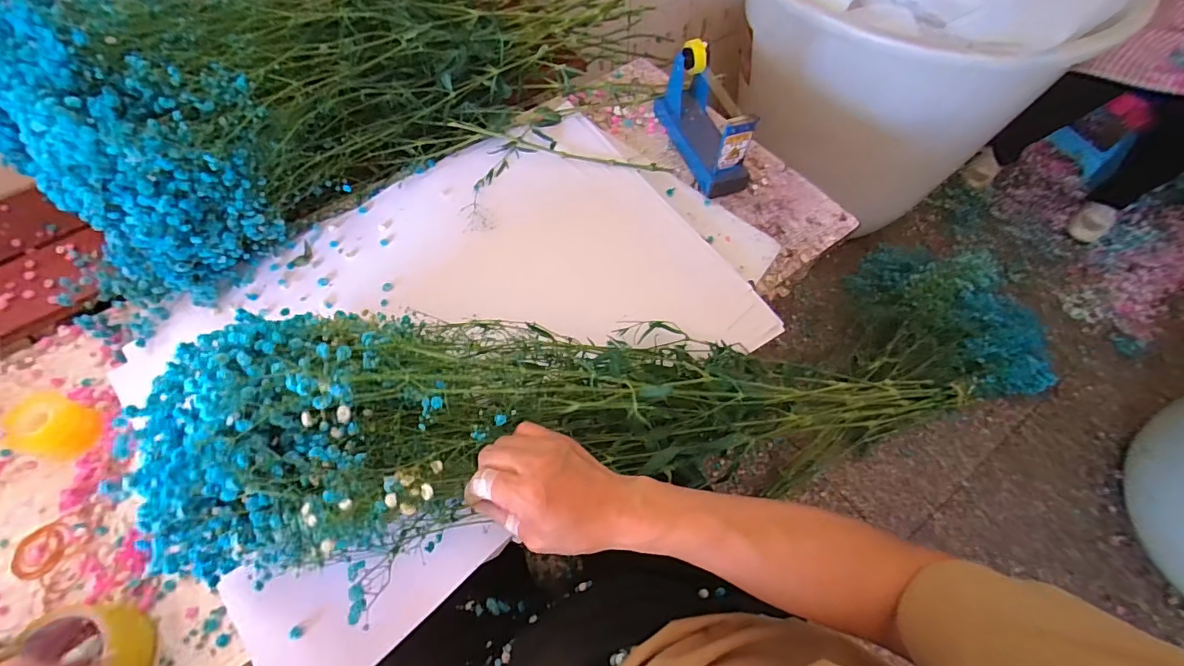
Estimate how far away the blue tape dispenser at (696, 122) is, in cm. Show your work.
Opposite edges: (673, 62), (746, 186)
True size ≈ 20.2 cm
Size in pixels = √((746 − 673)² + (186 − 62)²) = 144 px
Focal length ≈ 500 px
Depth = focal length × true size / size in pixels = 500 × 20.2 / 144 = 70.1 cm
